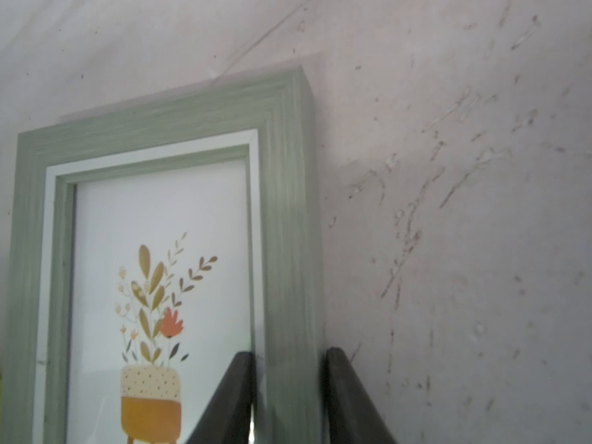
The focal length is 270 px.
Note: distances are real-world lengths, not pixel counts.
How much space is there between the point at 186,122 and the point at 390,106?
0.08m

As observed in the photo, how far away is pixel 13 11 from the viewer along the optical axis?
0.16 meters

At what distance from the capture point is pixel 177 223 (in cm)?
11.4

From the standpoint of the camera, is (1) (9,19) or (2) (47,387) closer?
(2) (47,387)

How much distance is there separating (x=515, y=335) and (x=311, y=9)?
13.1 cm

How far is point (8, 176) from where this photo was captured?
0.15 meters

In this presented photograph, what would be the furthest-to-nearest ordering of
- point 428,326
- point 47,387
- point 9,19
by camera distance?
point 9,19 → point 47,387 → point 428,326

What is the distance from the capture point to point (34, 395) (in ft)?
0.38

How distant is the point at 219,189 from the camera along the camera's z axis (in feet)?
0.37

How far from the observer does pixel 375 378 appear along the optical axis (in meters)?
0.10

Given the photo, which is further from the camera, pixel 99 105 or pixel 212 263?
pixel 99 105

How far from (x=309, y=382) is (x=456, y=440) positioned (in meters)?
0.05

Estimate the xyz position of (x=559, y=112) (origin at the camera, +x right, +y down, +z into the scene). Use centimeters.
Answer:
(8.2, -3.2, 8.6)

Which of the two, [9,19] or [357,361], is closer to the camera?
[357,361]

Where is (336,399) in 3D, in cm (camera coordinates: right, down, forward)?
(1.1, 4.6, 7.7)

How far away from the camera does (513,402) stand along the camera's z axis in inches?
3.38

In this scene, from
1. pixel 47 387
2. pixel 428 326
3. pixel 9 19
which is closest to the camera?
pixel 428 326

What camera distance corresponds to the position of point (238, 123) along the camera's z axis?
0.11 m

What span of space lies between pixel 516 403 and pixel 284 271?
3.16 inches

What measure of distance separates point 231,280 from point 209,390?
1.70 inches

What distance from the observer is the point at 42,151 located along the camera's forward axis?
0.411 ft

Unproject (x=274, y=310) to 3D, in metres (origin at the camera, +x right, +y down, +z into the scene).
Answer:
(-0.008, 0.030, 0.100)

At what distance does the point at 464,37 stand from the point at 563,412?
0.371 feet
